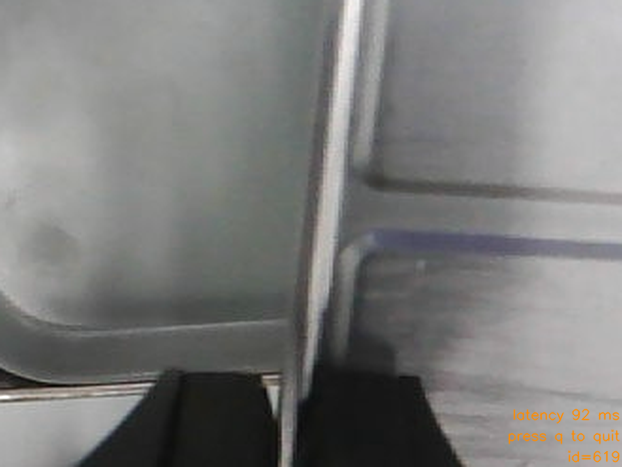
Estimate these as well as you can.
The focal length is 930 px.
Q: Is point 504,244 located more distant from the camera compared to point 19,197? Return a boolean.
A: false
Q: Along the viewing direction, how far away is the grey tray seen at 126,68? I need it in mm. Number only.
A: 251
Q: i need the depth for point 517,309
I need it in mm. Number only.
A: 134
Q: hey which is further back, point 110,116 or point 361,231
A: point 110,116
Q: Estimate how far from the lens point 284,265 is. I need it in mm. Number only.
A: 264
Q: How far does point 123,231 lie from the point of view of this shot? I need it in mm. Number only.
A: 257
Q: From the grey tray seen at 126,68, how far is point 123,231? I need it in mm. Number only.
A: 45
